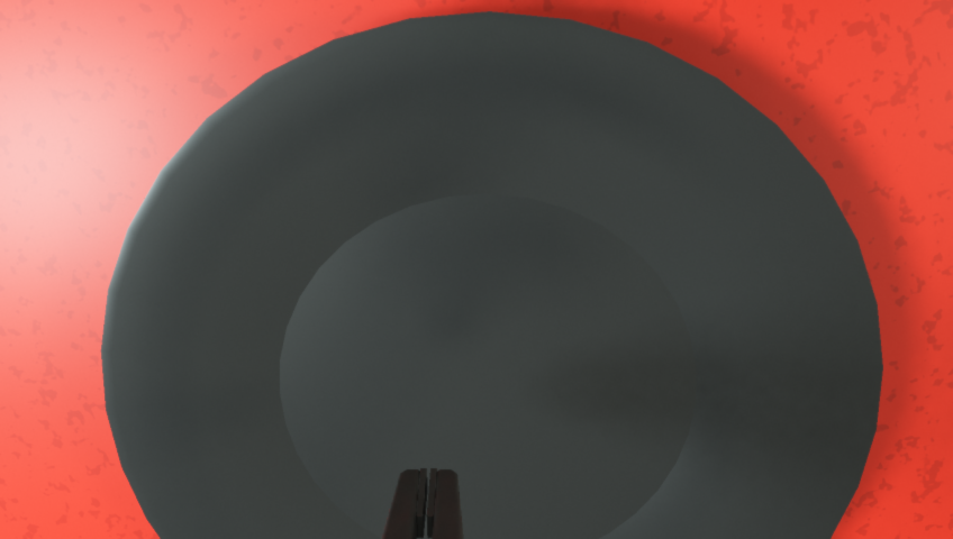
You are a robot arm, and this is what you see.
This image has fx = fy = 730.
Still short of the plate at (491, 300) after the jaws advance 4 inches straight ahead? Answer yes or no. no
How distant is the point at (1, 508) from the gripper fingertips? Report lengths in inches. Roughly is fine. Leave out the unit. 6
Is the point at (57, 454) left or right of the robot hand? left
How far ahead of the fingertips is the point at (57, 454), measured along the gripper's pointing direction? Report lengths in inches. Roughly is fine. Leave out the unit. 2
